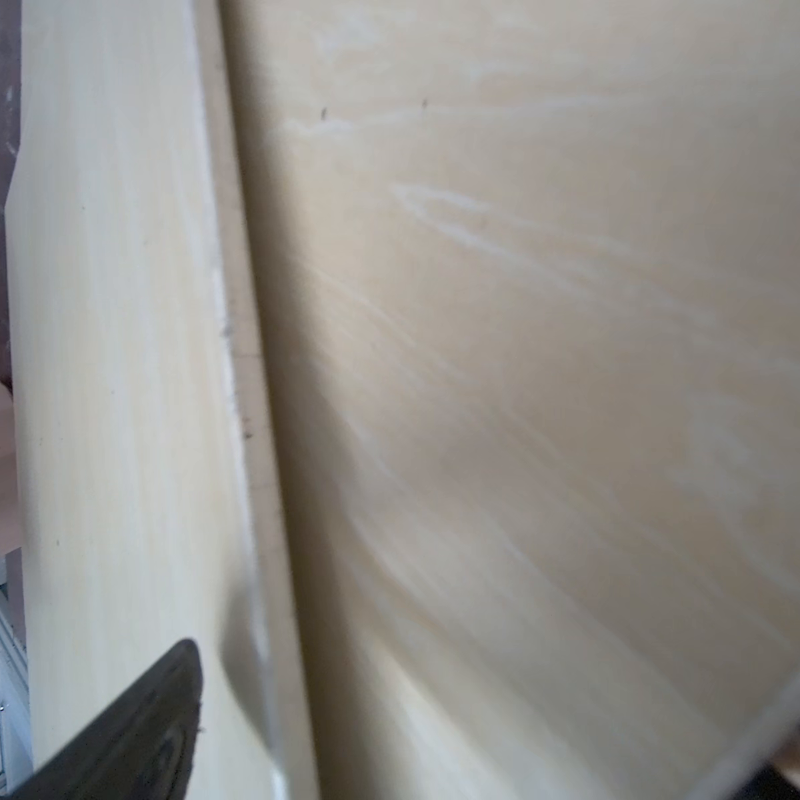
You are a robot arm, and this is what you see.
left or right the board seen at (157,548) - Left
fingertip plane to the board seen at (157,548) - 0.032 m
